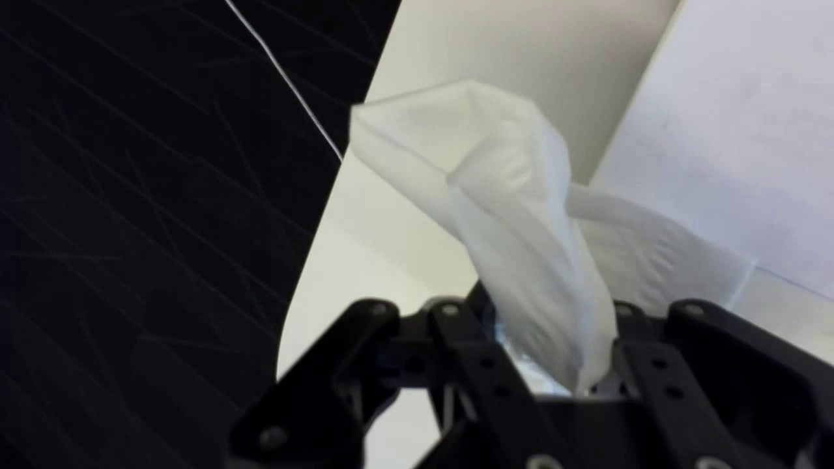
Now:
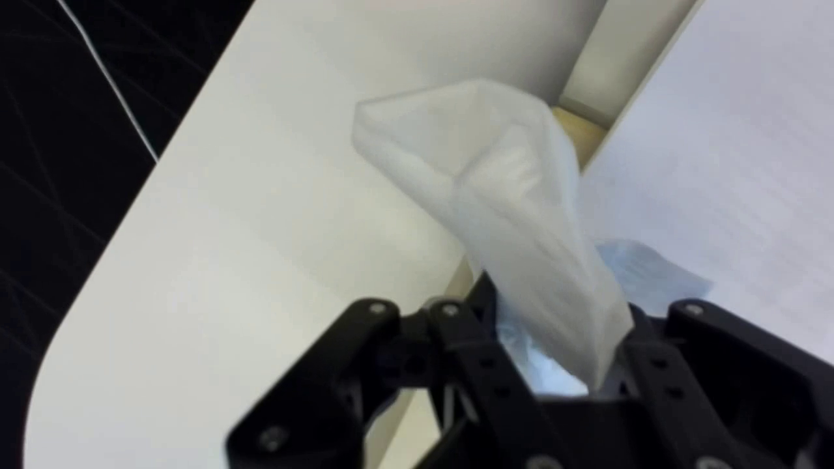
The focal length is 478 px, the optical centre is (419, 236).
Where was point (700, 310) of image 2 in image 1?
on the gripper
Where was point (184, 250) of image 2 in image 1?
[396, 221]
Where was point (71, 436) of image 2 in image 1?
hidden
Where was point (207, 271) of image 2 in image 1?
[421, 242]
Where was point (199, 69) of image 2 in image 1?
[362, 58]
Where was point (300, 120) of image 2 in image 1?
[506, 52]
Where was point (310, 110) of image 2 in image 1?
[516, 37]
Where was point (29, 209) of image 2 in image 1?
[247, 210]
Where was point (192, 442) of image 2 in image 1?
[427, 421]
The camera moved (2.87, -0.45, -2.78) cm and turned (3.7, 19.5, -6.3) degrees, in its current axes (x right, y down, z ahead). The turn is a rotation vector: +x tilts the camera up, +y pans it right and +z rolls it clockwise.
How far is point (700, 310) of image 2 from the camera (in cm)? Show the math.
Match in image 1: it moves with the camera, so can't triangulate
Estimated depth ~ 12.4 cm
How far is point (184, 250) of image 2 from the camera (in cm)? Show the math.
Match in image 1: (396, 221)
Lens distortion: small
With the camera's turn undone = (396, 221) rotated by (-3.7, -19.5, 6.3) degrees = (224, 240)
Disparity in x = 224 - 184 = 40 px
Pixels from centre = 224 - 419 = -195 px
Depth = (focal length * move right - pixels from centre * move ahead) / disparity = (478 * 2.87 - (-195) * (-2.78)) / 40 = (1371.86 - 542.1) / 40 = 829.76 / 40 = 20.7 cm
